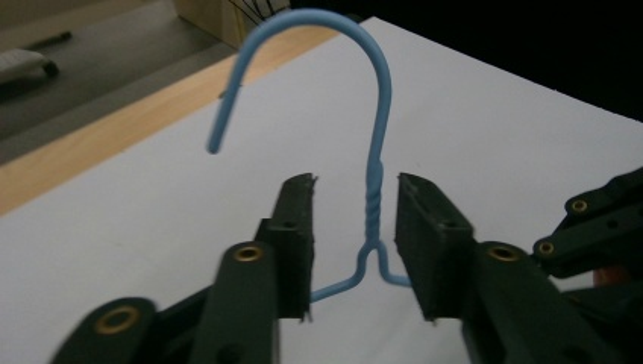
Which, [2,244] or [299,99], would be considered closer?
[2,244]

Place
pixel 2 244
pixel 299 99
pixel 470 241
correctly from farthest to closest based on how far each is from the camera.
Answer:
pixel 299 99 → pixel 2 244 → pixel 470 241

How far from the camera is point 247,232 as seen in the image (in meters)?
0.27

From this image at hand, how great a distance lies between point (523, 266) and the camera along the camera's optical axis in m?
0.07

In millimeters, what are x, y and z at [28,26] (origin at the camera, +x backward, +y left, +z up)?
(-1002, 899, 476)

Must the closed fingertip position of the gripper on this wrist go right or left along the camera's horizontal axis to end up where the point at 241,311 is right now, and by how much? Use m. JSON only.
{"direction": "left", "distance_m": 0.023}

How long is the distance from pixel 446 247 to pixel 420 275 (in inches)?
0.58

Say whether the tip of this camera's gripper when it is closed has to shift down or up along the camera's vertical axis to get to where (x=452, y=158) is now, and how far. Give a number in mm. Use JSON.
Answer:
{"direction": "up", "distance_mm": 30}

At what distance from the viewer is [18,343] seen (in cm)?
21.3

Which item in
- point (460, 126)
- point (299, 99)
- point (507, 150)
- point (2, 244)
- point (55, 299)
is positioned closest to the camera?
point (55, 299)

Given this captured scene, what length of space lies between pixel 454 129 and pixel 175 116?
313 millimetres

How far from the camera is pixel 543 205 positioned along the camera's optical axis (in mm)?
278

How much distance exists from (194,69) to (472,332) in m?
1.62

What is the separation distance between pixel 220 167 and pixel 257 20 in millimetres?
1491

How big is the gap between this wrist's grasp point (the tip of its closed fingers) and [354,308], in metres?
0.14

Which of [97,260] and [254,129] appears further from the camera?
[254,129]

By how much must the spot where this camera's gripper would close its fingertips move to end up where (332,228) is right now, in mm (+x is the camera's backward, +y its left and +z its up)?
(-154, 1, -30)

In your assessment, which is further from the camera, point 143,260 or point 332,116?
point 332,116

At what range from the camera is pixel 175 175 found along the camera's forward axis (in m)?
0.30

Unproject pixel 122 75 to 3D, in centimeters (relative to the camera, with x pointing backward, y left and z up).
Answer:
(-144.2, 88.3, 47.2)

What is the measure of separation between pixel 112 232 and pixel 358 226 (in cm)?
19.9

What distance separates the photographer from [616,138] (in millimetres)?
326

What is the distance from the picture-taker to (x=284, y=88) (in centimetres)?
38.3

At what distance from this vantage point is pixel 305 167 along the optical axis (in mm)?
308

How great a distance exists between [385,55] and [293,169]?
224 mm

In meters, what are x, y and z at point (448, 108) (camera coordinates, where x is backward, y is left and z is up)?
(-0.361, -0.138, 0.081)

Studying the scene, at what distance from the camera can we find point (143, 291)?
0.768 feet
